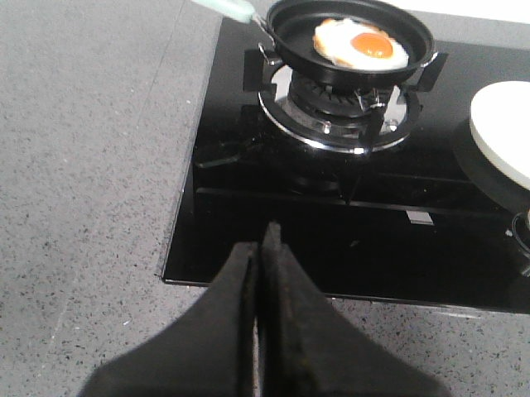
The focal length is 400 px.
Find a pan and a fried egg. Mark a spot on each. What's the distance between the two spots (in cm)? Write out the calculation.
Pan: at (291, 21), depth ≈ 42.6 cm
Fried egg: at (354, 45), depth ≈ 39.9 cm
Difference across the image ≈ 6.8 cm
Depth difference = 42.6 - 39.9 = 2.7 cm
Total distance = √(difference across the image² + depth difference²) = √(6.8² + 2.7²) = 7.3 cm
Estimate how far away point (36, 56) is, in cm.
46.6
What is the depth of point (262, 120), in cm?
42.4
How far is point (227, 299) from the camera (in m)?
0.08
